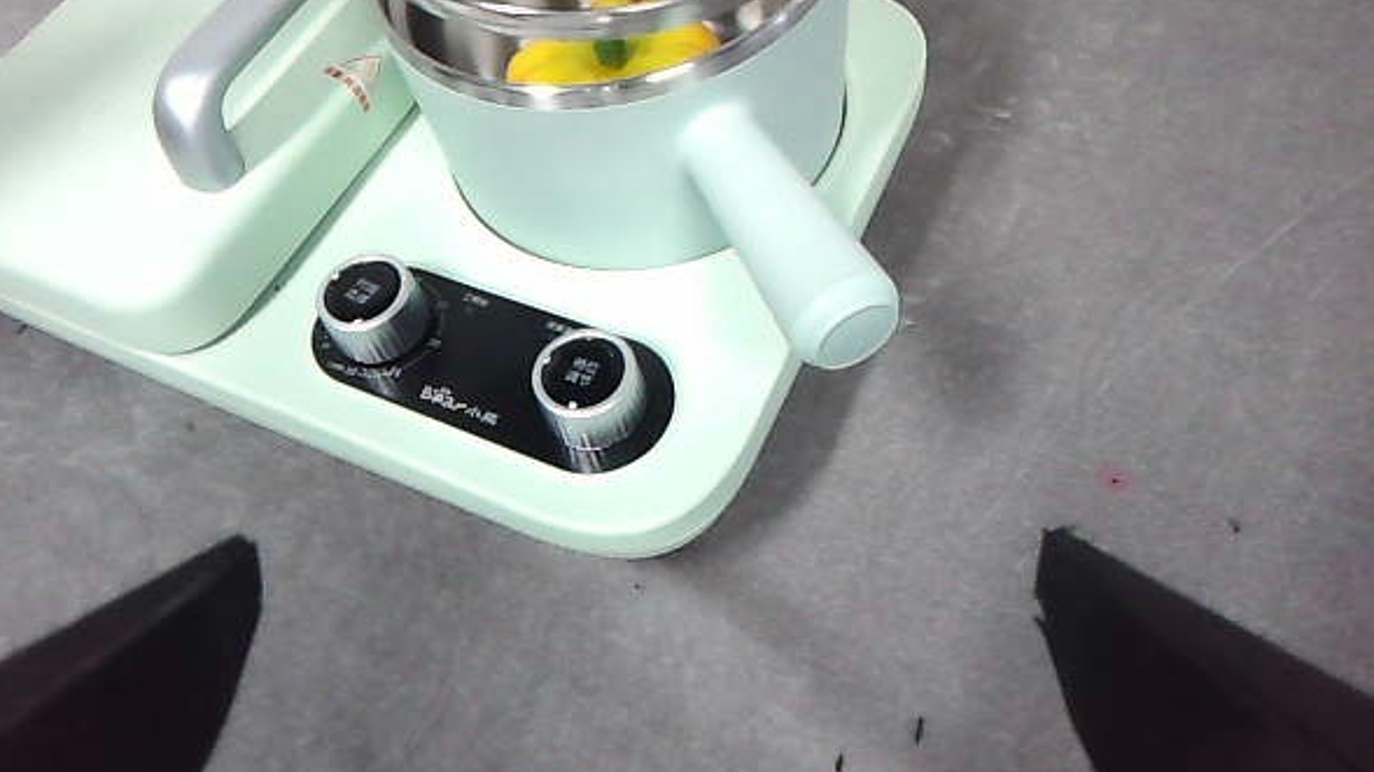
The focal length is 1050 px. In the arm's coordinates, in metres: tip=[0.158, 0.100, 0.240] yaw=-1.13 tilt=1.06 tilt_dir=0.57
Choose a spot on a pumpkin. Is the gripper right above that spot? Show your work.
Pumpkin: at (612, 54)
Spot straight below the gripper: below the picture
Error right in the picture ≈ -0.026 m
Error up in the picture ≈ 0.190 m
Picture right, in the arm's axes = (cos(yaw), sin(yaw)) = (cos(-1.13), sin(-1.13)) = (0.427, -0.904)
Picture up, in the arm's axes = (-sin(yaw), cos(yaw)) = (0.904, 0.427)
Move = error right * picture right + error up * picture up = -0.026 * (0.427, -0.904) + 0.190 * (0.904, 0.427) = (0.161, 0.105) m
Target = tip + move = (0.158, 0.100) + (0.161, 0.105) = (0.319, 0.205) m
Length of the move = sqrt(0.161^2 + 0.105^2) = 0.192 m
Lined up (within 0.02 m)? 0.192 >= 0.02, so no
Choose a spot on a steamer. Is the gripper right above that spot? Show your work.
Steamer: at (628, 169)
Spot straight below the gripper: below the picture
Error right in the picture ≈ -0.029 m
Error up in the picture ≈ 0.182 m
Picture right, in the arm's axes = (cos(yaw), sin(yaw)) = (cos(-1.13), sin(-1.13)) = (0.427, -0.904)
Picture up, in the arm's axes = (-sin(yaw), cos(yaw)) = (0.904, 0.427)
Move = error right * picture right + error up * picture up = -0.029 * (0.427, -0.904) + 0.182 * (0.904, 0.427) = (0.152, 0.104) m
Target = tip + move = (0.158, 0.100) + (0.152, 0.104) = (0.310, 0.204) m
Length of the move = sqrt(0.152^2 + 0.104^2) = 0.184 m
Lined up (within 0.02 m)? 0.184 >= 0.02, so no
